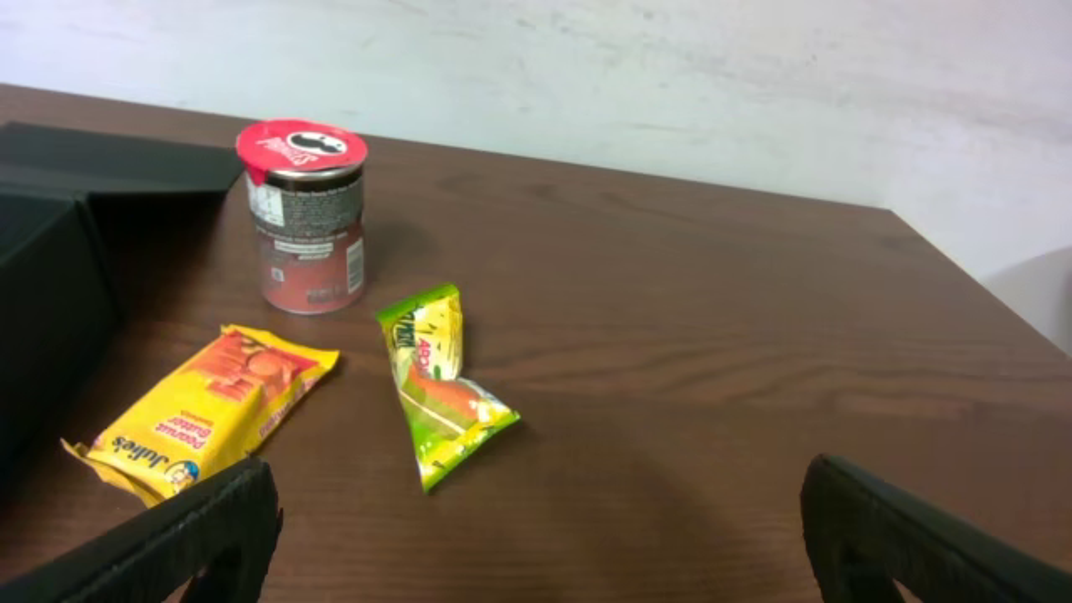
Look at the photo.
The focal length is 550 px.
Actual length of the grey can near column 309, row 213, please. I make the grey can near column 309, row 213 about 11.9 cm.
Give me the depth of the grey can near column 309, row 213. It's 30.3 cm away.
